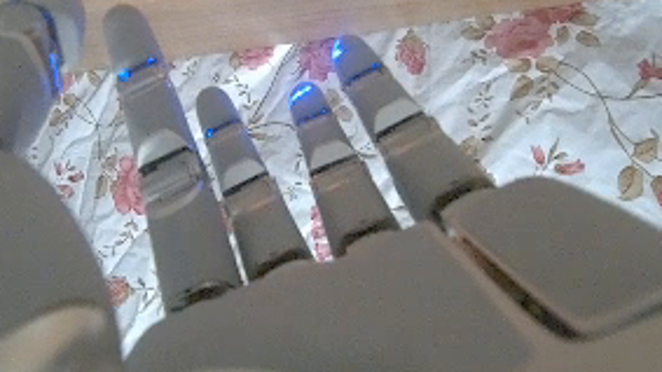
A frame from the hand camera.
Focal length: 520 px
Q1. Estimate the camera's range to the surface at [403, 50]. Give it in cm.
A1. It's about 56.7 centimeters away.

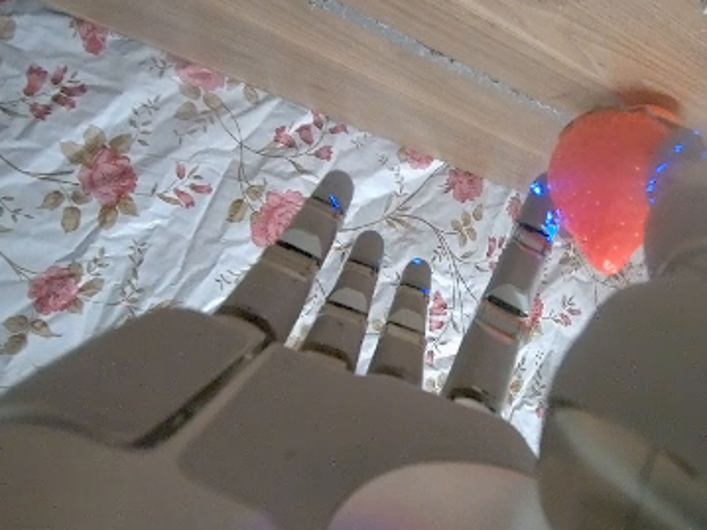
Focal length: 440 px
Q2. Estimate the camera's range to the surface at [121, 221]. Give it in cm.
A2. It's about 55.6 centimeters away.

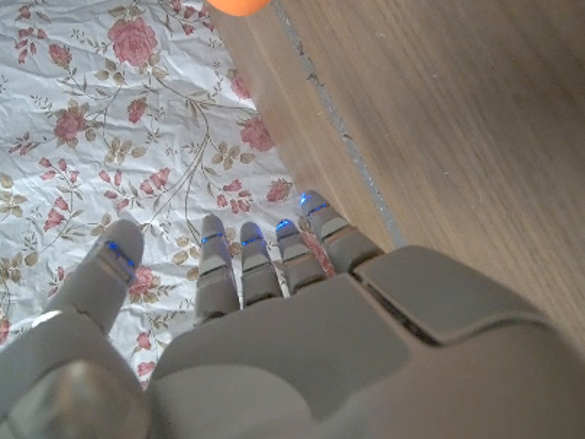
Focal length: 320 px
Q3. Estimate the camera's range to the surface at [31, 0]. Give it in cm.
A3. It's about 52.0 centimeters away.

